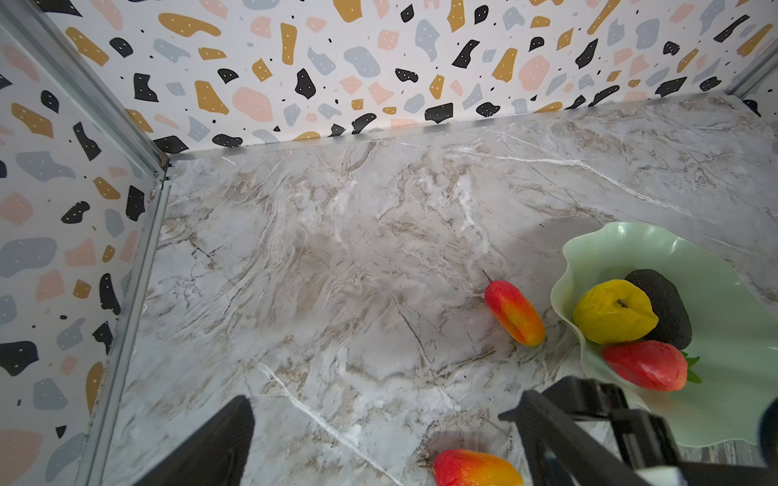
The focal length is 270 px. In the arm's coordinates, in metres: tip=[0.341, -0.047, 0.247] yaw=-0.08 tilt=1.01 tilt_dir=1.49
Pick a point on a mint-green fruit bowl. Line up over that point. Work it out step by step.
Mint-green fruit bowl: pixel (671, 255)
Where the gripper would land: (381, 422)
Error right in the picture ~ 0.369 m
Error up in the picture ~ 0.166 m
Picture right, in the arm's axes = (cos(yaw), sin(yaw)) = (cos(-0.08), sin(-0.08)) = (0.997, -0.080)
Picture up, in the arm's axes = (-sin(yaw), cos(yaw)) = (0.080, 0.997)
Move = error right * picture right + error up * picture up = 0.369 * (0.997, -0.080) + 0.166 * (0.080, 0.997) = (0.381, 0.136) m
Target = tip + move = (0.341, -0.047) + (0.381, 0.136) = (0.722, 0.089) m
Length of the move = sqrt(0.381**2 + 0.136**2) = 0.405 m
Already lined up (within 0.02 m)? 0.405 >= 0.02, so no
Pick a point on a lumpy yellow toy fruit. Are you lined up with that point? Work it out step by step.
Lumpy yellow toy fruit: pixel (614, 316)
Where the gripper would land: (381, 422)
Error right in the picture ~ 0.253 m
Error up in the picture ~ 0.088 m
Picture right, in the arm's axes = (cos(yaw), sin(yaw)) = (cos(-0.08), sin(-0.08)) = (0.997, -0.080)
Picture up, in the arm's axes = (-sin(yaw), cos(yaw)) = (0.080, 0.997)
Move = error right * picture right + error up * picture up = 0.253 * (0.997, -0.080) + 0.088 * (0.080, 0.997) = (0.259, 0.067) m
Target = tip + move = (0.341, -0.047) + (0.259, 0.067) = (0.600, 0.020) m
Length of the move = sqrt(0.259**2 + 0.067**2) = 0.268 m
Lined up (within 0.02 m)? 0.268 >= 0.02, so no
